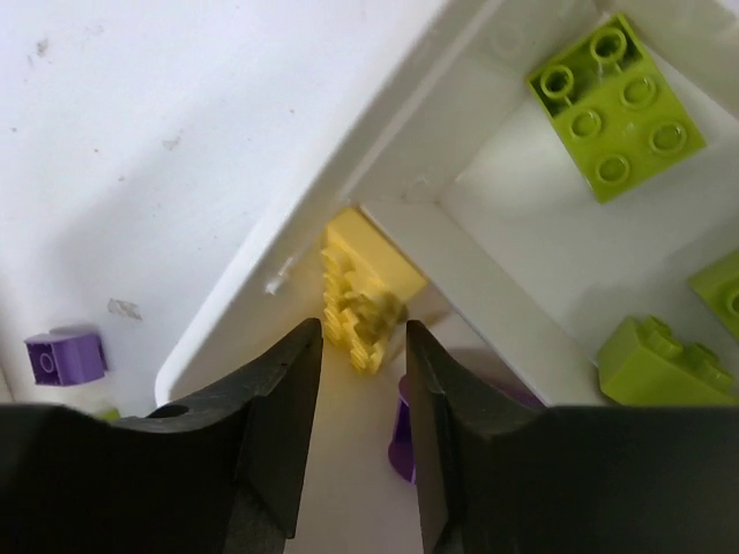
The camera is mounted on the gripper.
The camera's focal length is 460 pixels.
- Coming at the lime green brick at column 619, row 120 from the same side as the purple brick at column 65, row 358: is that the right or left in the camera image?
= left
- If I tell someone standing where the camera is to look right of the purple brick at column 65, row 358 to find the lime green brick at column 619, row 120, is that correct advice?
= yes
